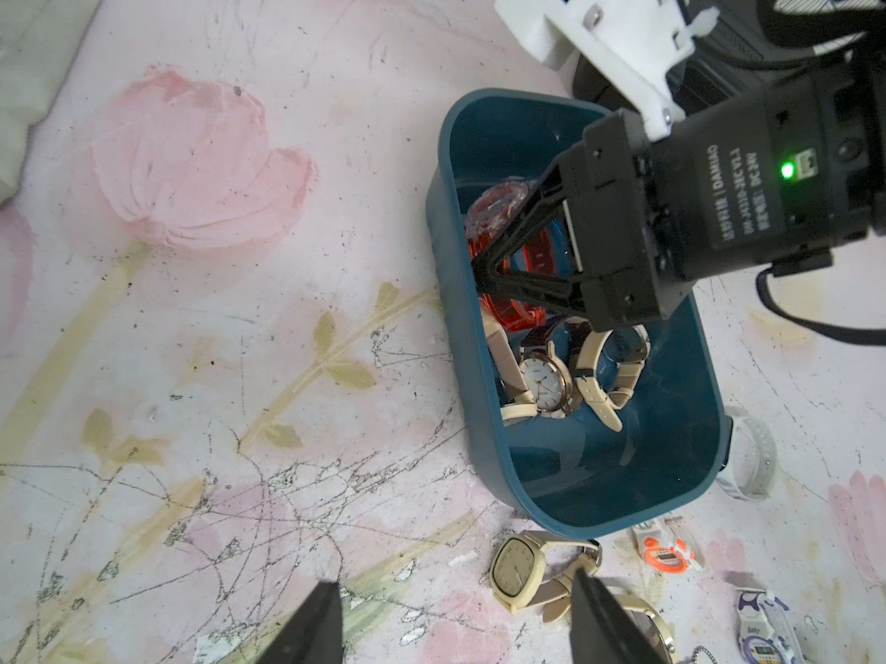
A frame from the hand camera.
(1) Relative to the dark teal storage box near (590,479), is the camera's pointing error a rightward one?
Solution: No
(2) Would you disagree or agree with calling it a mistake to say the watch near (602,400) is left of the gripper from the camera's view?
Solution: Agree
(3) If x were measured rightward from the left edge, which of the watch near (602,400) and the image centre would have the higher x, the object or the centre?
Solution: The object
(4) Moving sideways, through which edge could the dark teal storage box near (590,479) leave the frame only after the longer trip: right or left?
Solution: Left
